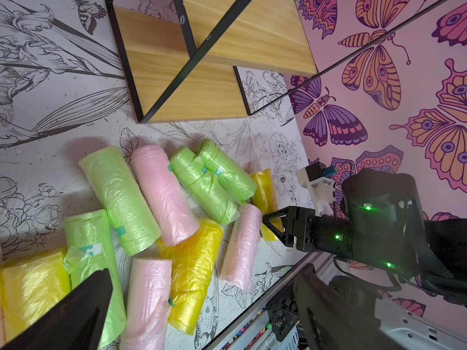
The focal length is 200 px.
> Should you shift left or right to be lined up with the pink roll at pixel (x=160, y=186)? Tell me briefly.
Going by the photo, left.
> How far off is the pink roll at pixel (x=160, y=186) from whoever took this picture? Answer in millimetres. Tell me briefly.
About 276 millimetres from the camera.
> Looking at the image, is the lime green roll at pixel (x=238, y=184) situated on the gripper's left or right? Tell me briefly.
Right!
